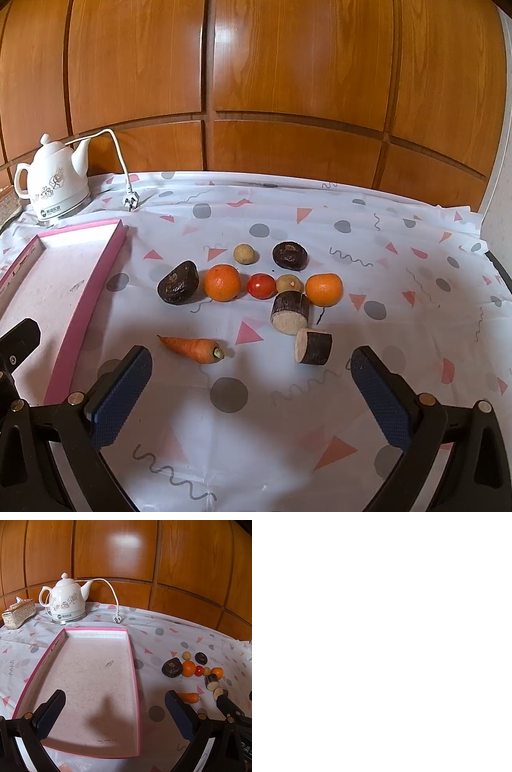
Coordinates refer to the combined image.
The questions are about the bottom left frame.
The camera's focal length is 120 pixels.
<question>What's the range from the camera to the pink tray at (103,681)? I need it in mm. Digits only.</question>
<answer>210</answer>
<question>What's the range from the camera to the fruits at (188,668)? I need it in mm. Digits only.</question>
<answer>242</answer>
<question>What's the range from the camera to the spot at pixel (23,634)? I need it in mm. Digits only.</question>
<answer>328</answer>
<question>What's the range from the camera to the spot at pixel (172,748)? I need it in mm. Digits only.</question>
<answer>119</answer>
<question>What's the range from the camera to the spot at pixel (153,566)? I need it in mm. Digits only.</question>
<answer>405</answer>
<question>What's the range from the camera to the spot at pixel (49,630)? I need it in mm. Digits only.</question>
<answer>342</answer>
